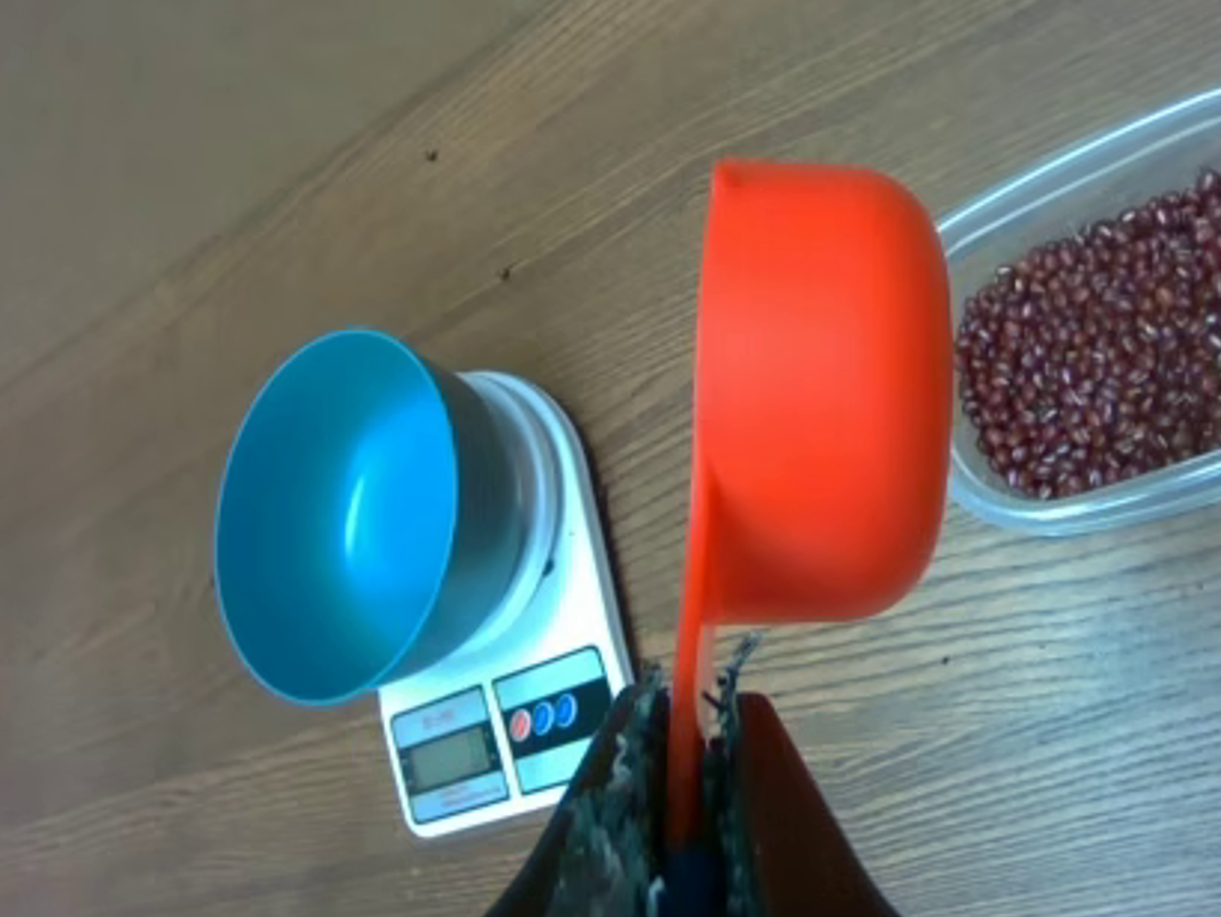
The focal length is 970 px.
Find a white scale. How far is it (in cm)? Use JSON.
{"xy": [492, 719], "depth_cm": 46.5}
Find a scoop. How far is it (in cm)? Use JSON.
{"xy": [823, 361], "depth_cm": 9.2}
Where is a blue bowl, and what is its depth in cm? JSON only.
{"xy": [364, 498], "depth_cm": 50.7}
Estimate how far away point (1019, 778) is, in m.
0.36
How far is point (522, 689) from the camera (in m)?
0.46
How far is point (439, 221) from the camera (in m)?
0.59
